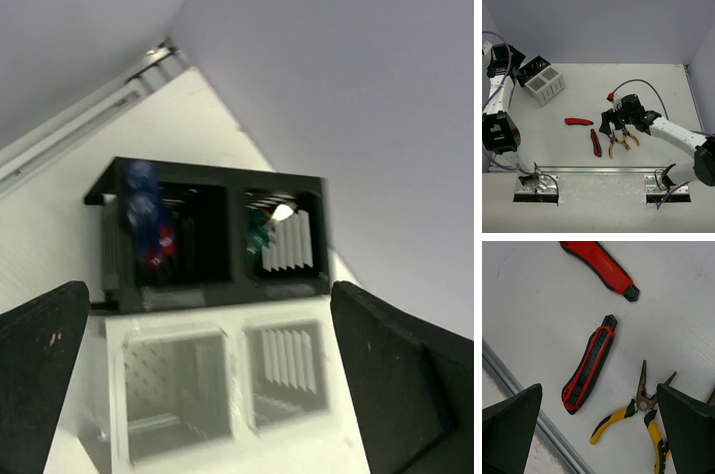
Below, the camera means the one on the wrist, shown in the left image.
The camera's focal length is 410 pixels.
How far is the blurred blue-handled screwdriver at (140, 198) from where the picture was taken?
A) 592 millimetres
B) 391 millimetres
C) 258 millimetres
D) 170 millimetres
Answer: C)
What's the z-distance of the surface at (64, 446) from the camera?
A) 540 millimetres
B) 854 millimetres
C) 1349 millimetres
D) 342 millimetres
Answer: D)
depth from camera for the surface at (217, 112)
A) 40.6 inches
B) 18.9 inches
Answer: B)
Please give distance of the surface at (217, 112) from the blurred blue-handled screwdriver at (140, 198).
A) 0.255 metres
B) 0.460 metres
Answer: A)
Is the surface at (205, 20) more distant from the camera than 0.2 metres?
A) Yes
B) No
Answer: A)
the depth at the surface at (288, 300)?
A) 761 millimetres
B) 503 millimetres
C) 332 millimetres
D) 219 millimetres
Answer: C)
